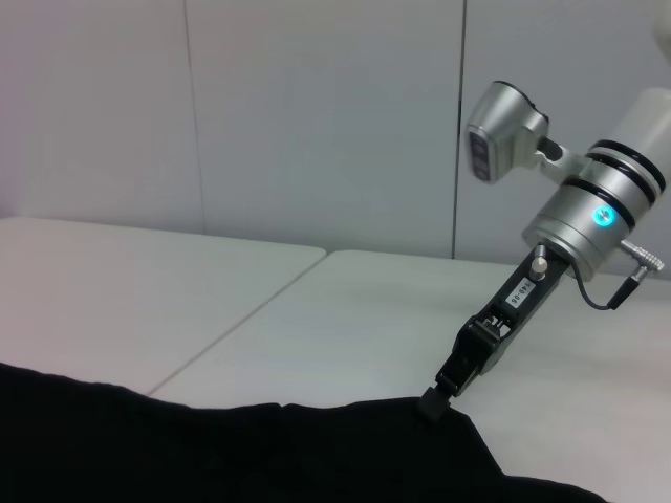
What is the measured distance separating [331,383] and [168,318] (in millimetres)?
220

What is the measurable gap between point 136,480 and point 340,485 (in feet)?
0.43

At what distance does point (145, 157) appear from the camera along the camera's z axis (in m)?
0.97

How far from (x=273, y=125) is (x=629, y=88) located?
44.5cm

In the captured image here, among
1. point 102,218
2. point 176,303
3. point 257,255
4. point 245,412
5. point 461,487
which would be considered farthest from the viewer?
point 102,218

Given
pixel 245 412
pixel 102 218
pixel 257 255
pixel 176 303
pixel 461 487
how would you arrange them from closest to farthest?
1. pixel 461 487
2. pixel 245 412
3. pixel 176 303
4. pixel 257 255
5. pixel 102 218

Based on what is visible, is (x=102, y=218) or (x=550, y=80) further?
(x=102, y=218)

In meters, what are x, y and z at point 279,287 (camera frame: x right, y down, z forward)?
(-0.058, 0.038, 0.746)

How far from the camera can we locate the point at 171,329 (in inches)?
25.26

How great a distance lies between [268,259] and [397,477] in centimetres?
48.3

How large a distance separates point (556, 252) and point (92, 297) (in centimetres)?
51.5

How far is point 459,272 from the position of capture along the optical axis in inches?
31.15

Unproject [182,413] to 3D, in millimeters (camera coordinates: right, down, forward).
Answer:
(-109, 119, 480)

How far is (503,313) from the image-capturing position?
427 mm

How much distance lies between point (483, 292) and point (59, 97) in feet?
2.28

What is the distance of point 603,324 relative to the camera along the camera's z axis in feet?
2.09

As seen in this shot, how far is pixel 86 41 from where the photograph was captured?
3.058 ft

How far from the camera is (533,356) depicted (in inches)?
22.65

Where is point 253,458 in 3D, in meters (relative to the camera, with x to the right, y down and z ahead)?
(-0.050, 0.136, 0.428)

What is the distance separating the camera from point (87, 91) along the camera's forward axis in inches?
37.74

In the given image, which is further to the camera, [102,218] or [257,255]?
[102,218]

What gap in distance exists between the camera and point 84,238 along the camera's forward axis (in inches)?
37.16

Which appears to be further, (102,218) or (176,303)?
(102,218)
